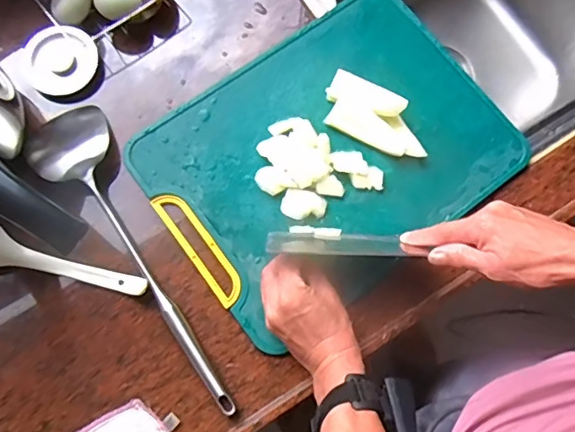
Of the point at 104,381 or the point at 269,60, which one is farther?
the point at 269,60

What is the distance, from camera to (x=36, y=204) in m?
0.442

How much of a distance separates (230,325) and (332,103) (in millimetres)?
282

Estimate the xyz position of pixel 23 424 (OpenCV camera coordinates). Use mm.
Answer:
(-269, 212, 543)

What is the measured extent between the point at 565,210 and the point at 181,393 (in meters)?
0.477

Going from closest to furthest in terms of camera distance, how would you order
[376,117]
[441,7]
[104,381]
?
[104,381] → [376,117] → [441,7]

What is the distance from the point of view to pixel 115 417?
0.546m

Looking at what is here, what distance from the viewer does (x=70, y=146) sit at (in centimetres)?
60.6

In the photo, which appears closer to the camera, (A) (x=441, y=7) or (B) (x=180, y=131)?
(B) (x=180, y=131)

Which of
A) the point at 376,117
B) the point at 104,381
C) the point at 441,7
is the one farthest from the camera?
the point at 441,7

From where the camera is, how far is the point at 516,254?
18.23 inches

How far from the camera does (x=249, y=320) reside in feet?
1.882

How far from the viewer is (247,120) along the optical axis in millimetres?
631

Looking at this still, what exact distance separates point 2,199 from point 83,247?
15.2 centimetres

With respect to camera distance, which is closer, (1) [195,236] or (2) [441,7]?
(1) [195,236]

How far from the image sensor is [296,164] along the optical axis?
0.608 m

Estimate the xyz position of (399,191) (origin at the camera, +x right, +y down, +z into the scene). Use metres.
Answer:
(0.128, -0.028, 0.614)

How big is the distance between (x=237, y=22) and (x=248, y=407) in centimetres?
45.0

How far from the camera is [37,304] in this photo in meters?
0.568

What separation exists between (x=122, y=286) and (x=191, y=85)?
0.248 meters

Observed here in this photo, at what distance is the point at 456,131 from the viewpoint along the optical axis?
634 millimetres

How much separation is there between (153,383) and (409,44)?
1.621 ft

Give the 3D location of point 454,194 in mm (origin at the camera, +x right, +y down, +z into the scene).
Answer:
(193, -25, 618)
